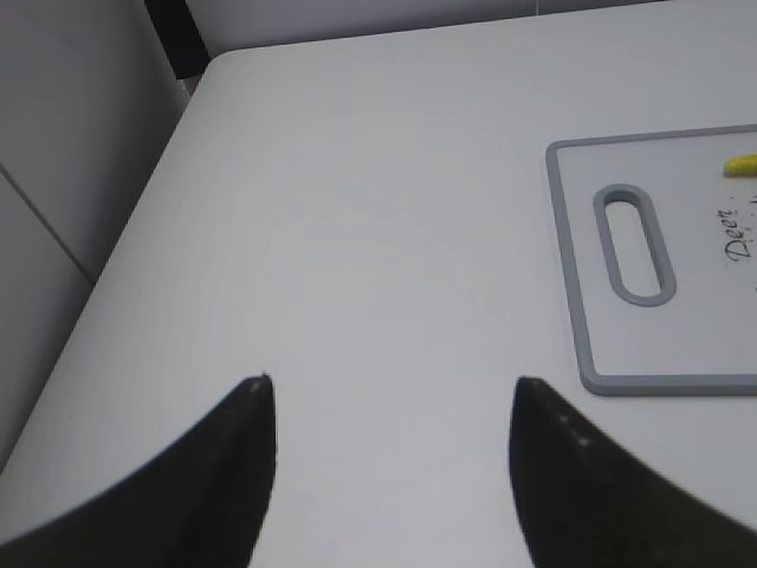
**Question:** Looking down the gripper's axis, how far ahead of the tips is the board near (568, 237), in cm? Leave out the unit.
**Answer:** 30.8

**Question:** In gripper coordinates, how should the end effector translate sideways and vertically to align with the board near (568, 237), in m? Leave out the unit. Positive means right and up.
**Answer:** +0.133, -0.057

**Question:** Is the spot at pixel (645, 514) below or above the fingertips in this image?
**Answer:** below

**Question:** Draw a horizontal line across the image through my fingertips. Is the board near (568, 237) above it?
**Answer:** yes

